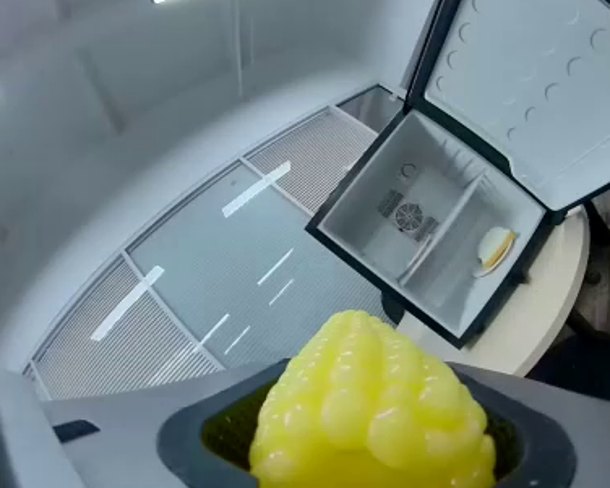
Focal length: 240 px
In the real scene, the surface at x=281, y=23 and the yellow corn @ x=369, y=461 are separated by 3.5 m, point to point.
Measured from the camera, the closer of the yellow corn @ x=369, y=461 and the surface at x=197, y=120 is the yellow corn @ x=369, y=461.
The distance from the camera to the surface at x=560, y=88 is 0.2 m.
Measured in 3D, the distance from the surface at x=560, y=88 to the surface at x=211, y=239 is 1.8 m.
From the look of it, the surface at x=211, y=239 is 1.7 m from the camera.
